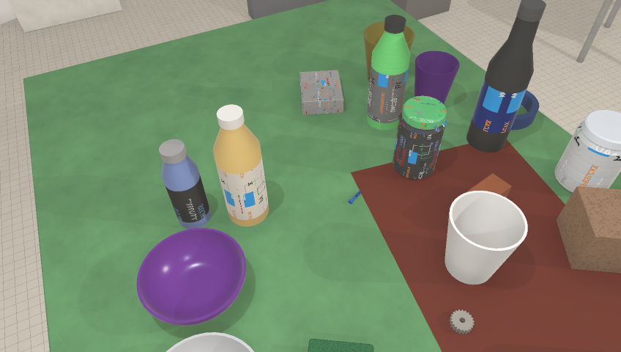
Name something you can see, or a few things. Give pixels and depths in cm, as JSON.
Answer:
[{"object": "bowl", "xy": [192, 276], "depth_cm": 57.1}, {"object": "bottle", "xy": [388, 75], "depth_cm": 67.9}]

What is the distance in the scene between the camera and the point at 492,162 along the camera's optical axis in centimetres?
70.1

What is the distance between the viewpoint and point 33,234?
1418 mm

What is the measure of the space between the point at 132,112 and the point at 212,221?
0.997 feet

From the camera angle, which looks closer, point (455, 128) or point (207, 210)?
point (207, 210)

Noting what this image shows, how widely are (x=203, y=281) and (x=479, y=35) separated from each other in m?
2.019

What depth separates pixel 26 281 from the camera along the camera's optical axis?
4.278ft

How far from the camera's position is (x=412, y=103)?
24.50 inches

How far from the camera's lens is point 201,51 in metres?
0.936

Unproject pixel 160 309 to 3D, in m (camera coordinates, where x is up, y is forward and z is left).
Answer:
(-0.156, 0.526, 0.174)

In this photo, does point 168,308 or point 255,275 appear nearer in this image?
point 168,308

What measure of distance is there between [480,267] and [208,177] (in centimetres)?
40.5

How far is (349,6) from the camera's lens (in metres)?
1.056

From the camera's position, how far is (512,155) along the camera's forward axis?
70.9 cm

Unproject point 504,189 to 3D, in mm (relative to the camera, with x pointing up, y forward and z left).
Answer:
(-18, 614, -264)

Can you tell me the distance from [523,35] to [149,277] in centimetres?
56.0

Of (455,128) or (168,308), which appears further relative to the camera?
(455,128)

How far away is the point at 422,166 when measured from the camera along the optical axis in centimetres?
65.3
